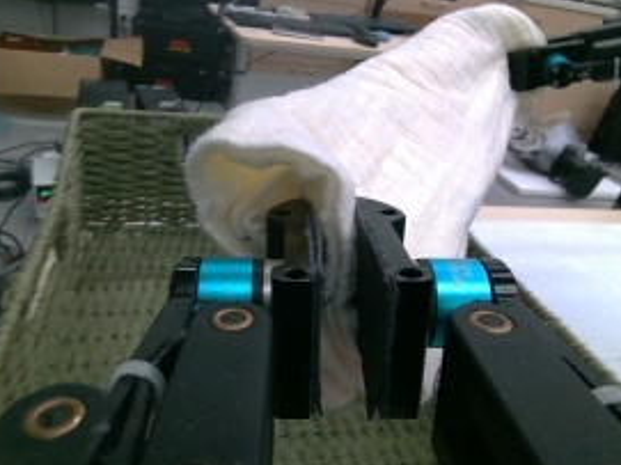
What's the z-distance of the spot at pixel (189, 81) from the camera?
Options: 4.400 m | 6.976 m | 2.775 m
2.775 m
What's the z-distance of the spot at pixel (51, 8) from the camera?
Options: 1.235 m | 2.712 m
2.712 m
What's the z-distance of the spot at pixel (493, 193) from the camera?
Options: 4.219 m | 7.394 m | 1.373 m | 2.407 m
2.407 m
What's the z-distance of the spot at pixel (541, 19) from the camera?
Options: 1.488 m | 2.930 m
2.930 m
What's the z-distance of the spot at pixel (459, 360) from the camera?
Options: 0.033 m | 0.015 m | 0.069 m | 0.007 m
0.069 m
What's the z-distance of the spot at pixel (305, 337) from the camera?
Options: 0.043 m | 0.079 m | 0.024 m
0.079 m
